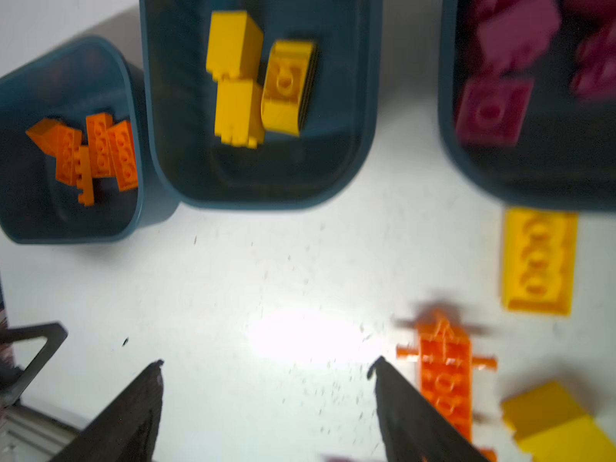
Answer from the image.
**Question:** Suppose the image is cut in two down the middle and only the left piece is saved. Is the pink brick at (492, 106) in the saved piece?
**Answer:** no

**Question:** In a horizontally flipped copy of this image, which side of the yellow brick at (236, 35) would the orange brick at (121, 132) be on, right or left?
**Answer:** right

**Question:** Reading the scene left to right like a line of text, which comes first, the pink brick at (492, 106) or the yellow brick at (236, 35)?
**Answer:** the yellow brick

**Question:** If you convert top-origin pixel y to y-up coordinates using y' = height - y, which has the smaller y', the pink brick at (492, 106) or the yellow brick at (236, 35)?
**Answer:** the pink brick

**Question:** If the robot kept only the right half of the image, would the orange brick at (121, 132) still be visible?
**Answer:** no

